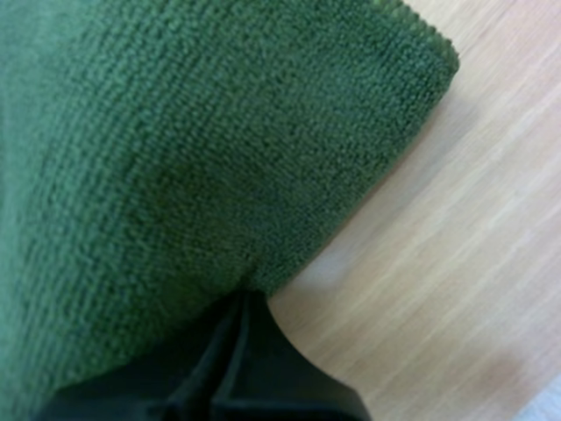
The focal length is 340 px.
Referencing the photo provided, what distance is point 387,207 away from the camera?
114 mm

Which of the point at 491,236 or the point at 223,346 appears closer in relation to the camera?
the point at 223,346

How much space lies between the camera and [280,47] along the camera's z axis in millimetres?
91

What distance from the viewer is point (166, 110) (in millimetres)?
82

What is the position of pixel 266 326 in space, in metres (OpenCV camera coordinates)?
(-0.005, 0.029, 0.087)

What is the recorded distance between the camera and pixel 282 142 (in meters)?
0.10

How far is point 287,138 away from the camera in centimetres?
9.6

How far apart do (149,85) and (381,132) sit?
0.07 meters

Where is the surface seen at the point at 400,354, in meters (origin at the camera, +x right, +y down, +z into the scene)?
(0.037, 0.045, 0.107)

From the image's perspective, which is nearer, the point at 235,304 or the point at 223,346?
the point at 223,346

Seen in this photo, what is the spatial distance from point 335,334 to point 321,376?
0.181ft

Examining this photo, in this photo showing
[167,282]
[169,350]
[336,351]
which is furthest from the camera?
[336,351]

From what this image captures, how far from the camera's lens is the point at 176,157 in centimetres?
8.6

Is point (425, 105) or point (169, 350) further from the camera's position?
point (425, 105)

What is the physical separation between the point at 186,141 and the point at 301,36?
0.141 feet

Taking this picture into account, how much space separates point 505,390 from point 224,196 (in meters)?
0.10

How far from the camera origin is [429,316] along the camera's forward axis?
0.347ft

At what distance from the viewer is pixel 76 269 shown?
0.09 metres

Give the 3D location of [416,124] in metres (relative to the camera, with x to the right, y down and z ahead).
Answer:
(0.040, -0.027, 0.103)

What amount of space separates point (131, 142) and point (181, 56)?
0.02 metres

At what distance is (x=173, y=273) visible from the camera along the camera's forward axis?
9.4 cm

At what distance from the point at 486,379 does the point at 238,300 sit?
3.02 inches

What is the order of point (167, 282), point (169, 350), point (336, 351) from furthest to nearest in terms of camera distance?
point (336, 351) > point (167, 282) > point (169, 350)
